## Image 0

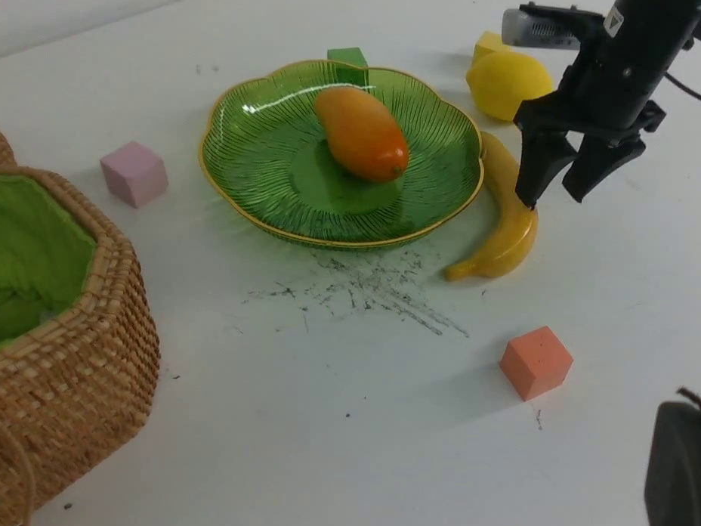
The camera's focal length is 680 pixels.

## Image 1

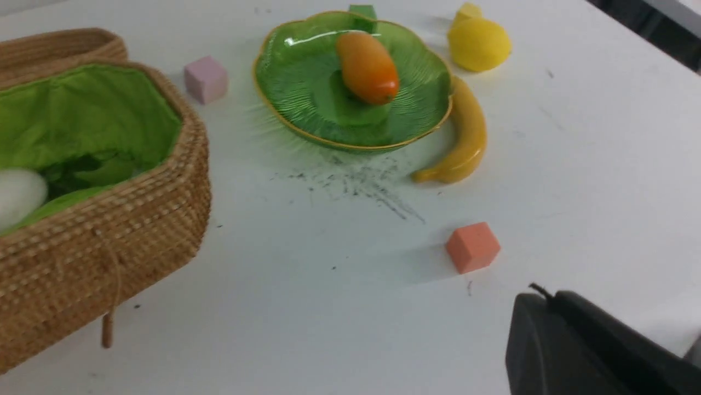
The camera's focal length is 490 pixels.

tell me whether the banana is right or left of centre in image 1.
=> right
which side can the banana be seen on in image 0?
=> right
